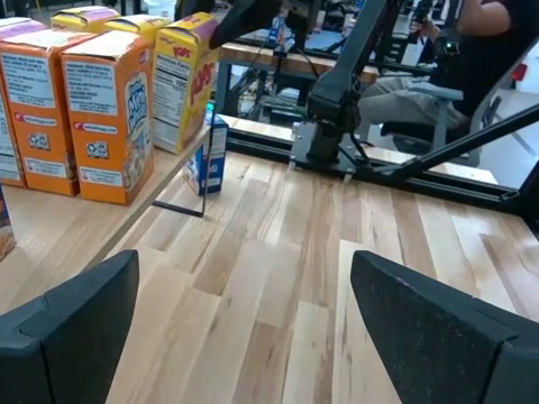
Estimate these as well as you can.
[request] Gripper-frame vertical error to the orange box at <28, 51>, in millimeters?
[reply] Move the gripper 70 mm up.
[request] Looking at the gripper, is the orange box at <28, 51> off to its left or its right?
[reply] Confirmed: left.
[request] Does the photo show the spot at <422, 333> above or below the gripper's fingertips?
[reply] The spot at <422, 333> appears below the gripper's fingertips in the photo.
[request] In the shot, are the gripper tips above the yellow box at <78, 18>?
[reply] No.
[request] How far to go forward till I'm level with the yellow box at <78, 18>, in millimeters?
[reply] Around 292 mm to go.
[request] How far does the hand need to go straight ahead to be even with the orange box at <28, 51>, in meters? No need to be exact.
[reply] 0.17 m or so.
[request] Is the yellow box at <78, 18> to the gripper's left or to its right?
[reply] The yellow box at <78, 18>? left.
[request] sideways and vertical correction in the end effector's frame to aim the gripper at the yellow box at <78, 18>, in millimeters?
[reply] Move the gripper 145 mm left and 106 mm up.
